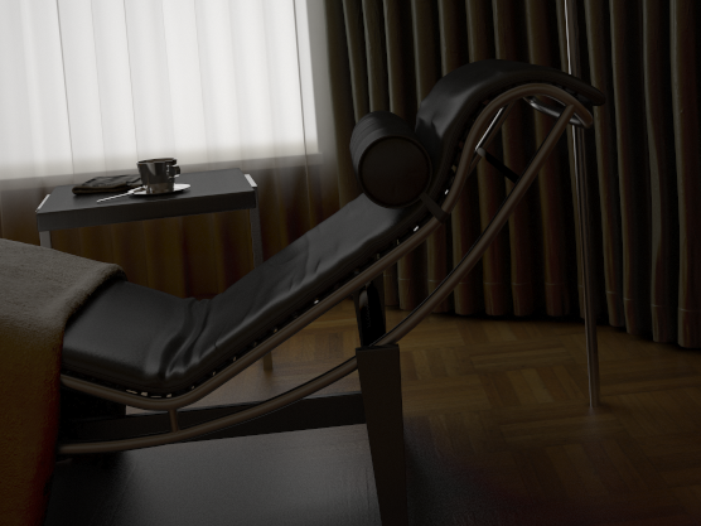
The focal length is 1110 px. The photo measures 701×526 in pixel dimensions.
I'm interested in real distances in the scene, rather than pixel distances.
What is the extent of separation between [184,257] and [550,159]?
1.31 metres

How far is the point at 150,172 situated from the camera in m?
2.75

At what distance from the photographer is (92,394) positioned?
1.97 m

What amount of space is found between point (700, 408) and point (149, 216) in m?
1.33

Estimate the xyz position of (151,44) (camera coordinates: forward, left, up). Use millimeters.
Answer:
(3637, 648, 710)

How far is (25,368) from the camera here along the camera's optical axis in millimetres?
1931

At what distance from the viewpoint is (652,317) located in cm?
289

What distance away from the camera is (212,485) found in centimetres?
234

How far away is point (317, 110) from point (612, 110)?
1105mm

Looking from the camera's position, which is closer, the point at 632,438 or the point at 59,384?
the point at 59,384

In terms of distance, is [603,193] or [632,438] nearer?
[632,438]

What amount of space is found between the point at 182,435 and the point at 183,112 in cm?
192

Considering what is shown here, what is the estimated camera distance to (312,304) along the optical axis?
77.3 inches

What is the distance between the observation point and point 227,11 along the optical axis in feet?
11.9

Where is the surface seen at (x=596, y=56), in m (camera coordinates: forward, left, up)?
(2.91, -0.66, 0.55)

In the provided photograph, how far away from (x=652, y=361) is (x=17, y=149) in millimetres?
2130

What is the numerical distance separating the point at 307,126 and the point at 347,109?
17 cm

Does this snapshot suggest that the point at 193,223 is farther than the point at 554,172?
Yes

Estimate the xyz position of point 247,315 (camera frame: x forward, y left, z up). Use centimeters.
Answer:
(201, 18, -9)

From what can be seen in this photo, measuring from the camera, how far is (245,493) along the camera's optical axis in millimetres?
2277

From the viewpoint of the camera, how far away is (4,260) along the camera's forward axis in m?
2.30

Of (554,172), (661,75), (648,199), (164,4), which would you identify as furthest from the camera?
(164,4)

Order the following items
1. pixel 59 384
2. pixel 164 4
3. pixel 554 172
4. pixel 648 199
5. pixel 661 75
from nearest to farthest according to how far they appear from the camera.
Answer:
pixel 59 384, pixel 661 75, pixel 648 199, pixel 554 172, pixel 164 4
